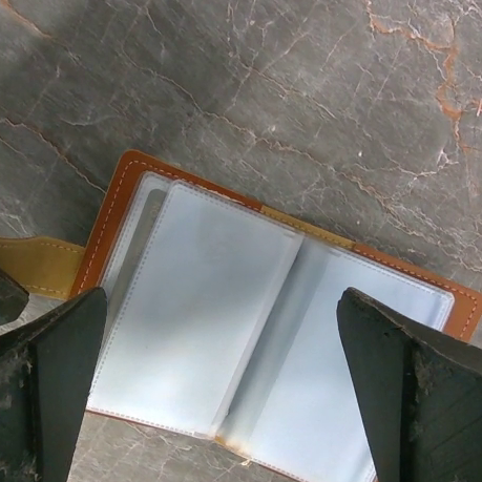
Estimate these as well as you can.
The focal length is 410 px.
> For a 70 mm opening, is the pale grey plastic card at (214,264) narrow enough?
Yes
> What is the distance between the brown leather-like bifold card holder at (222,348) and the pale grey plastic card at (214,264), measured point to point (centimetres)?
Around 3.5 cm.
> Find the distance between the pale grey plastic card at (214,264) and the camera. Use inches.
Depth: 6.3 in.
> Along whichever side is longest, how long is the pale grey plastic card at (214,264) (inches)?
It comes to about 3.7 in.
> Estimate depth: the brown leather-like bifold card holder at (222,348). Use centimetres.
Roughly 16.7 cm.
